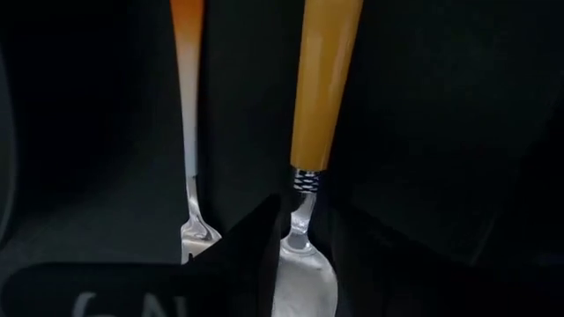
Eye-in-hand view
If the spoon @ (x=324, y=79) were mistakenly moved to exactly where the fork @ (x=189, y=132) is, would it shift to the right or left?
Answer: Left.
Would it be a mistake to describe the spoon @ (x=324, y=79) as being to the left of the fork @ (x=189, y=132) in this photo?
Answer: Yes.
